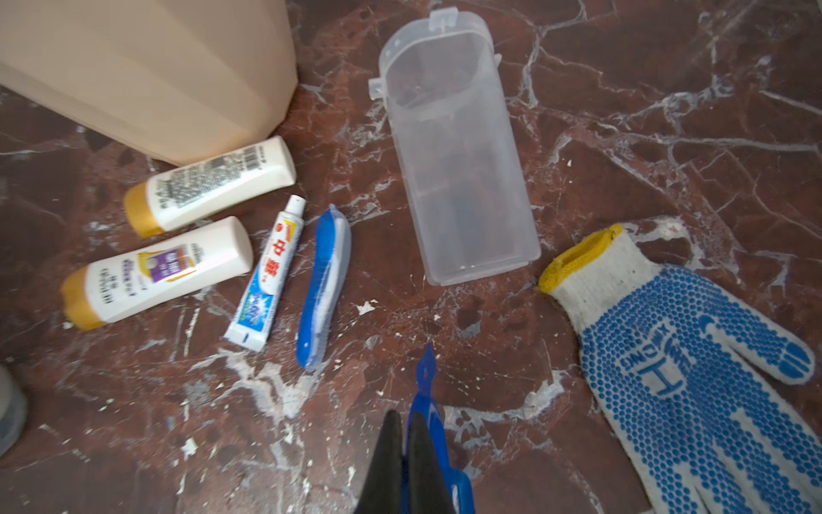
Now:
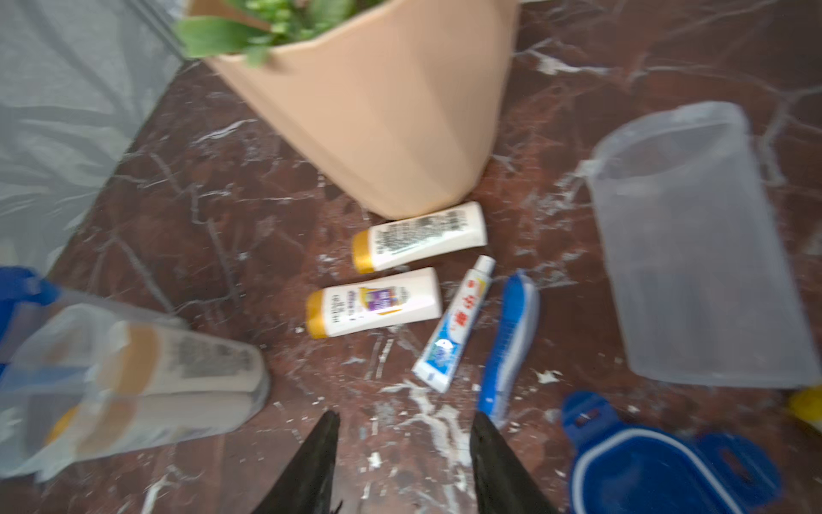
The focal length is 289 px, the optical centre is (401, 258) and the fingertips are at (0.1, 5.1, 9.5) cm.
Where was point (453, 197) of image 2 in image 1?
[252, 132]
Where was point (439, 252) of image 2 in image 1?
[243, 198]
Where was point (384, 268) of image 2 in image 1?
[176, 226]
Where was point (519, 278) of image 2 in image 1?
[331, 214]
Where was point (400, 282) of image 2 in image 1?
[191, 238]
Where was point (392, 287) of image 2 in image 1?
[181, 246]
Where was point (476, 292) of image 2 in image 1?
[285, 235]
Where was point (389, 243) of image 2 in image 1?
[174, 194]
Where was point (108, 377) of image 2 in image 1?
out of view
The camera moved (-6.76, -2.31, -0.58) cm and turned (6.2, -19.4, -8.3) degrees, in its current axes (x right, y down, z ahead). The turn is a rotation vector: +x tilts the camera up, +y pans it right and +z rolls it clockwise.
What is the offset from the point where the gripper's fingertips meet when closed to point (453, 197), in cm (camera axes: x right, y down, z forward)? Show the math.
In image 1: (252, 132)
Lens distortion: small
Without the rotation = (252, 132) rotated by (-6.2, 19.4, 8.3) degrees = (379, 167)
Shift in x = 379 - 453 = -74 px
Pixels from centre = 379 - 401 = -22 px
Depth = (focal length * move right - pixels from centre * move ahead) / shift = (289 * (-6.76) - (-22) * (-0.58)) / (-74) = (-1953.64 - 12.76) / (-74) = -1966.4 / (-74) = 26.6 cm
Right of the camera: about 4.8 cm
Down from the camera: about -5.2 cm
From the fingertips = (right, down, depth) - fingertips = (4.8, -5.2, 26.6) - (0.1, 5.1, 9.5) = (4.7, -10.3, 17.1) cm
Would closing now pinch that exact spot? no
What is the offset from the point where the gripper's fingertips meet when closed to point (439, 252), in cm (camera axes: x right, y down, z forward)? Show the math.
In image 1: (243, 198)
Lens distortion: small
Without the rotation = (243, 198) rotated by (-6.2, 19.4, 8.3) degrees = (362, 222)
Shift in x = 362 - 439 = -77 px
Pixels from centre = 362 - 401 = -39 px
Depth = (focal length * move right - pixels from centre * move ahead) / shift = (289 * (-6.76) - (-39) * (-0.58)) / (-77) = (-1953.64 - 22.62) / (-77) = -1976.26 / (-77) = 25.7 cm
Right of the camera = (x - centre x) * depth / focal length = (439 - 401) * 25.7 / 289 = 3.4 cm
Down from the camera = (y - centre y) * depth / focal length = (252 - 258) * 25.7 / 289 = -0.5 cm
From the fingertips = (right, down, depth) - fingertips = (3.4, -0.5, 25.7) - (0.1, 5.1, 9.5) = (3.3, -5.6, 16.2) cm
Would closing now pinch that exact spot? no
